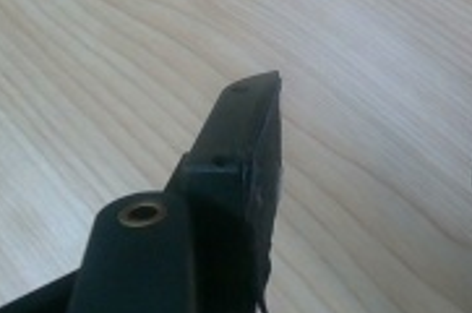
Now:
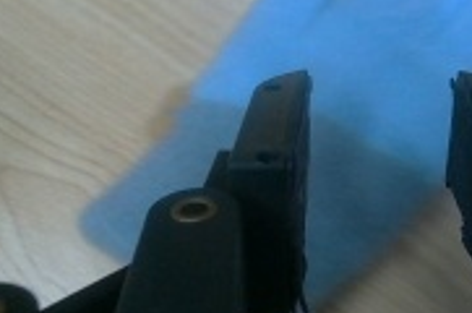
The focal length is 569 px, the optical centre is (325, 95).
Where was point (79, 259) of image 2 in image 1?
out of view
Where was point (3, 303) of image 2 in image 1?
on the gripper
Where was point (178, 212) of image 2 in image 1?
on the gripper
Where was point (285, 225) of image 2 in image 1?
on the gripper
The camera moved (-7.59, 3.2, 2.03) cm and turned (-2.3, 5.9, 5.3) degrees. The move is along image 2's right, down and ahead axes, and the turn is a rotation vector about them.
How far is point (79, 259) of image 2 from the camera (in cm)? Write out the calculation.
Match in image 1: out of view, so can't triangulate
Depth by eye ≈ 14.5 cm
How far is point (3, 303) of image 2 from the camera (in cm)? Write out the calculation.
Match in image 1: it moves with the camera, so can't triangulate
Depth by eye ≈ 5.9 cm
